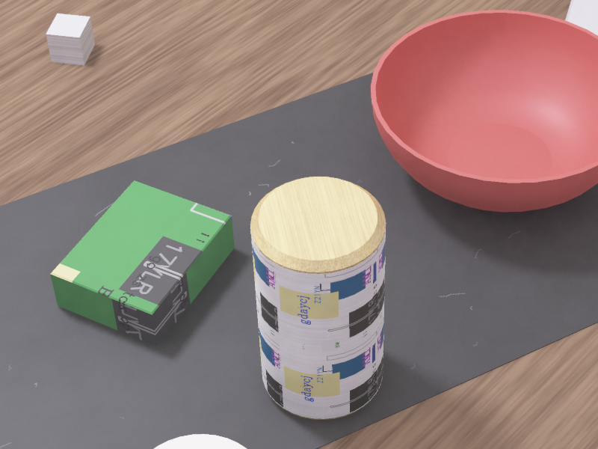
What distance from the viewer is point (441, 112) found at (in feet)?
2.895

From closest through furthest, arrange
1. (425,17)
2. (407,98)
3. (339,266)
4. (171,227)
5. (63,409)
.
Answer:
(339,266), (63,409), (171,227), (407,98), (425,17)

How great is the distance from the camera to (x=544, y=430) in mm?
714

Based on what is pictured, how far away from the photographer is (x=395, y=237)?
817 millimetres

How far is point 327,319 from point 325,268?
3.5 cm

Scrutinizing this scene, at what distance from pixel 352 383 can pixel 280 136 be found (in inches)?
9.24

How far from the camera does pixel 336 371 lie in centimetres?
69.0

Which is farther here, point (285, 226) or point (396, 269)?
point (396, 269)

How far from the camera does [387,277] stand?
794 mm

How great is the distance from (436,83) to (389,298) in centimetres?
17.4

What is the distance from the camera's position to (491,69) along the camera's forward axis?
89.2cm

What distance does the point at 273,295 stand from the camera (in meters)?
0.662

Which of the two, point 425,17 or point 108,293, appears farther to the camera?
point 425,17

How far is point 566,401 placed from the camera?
727 millimetres

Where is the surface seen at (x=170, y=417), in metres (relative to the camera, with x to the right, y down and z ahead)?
(-0.069, 0.103, 0.727)

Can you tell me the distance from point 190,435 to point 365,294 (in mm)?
120

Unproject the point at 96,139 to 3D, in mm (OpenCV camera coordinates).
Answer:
(-133, -56, 891)

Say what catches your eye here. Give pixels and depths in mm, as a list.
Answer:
- bowl [492, 108]: 890 mm
- block [70, 39]: 933 mm
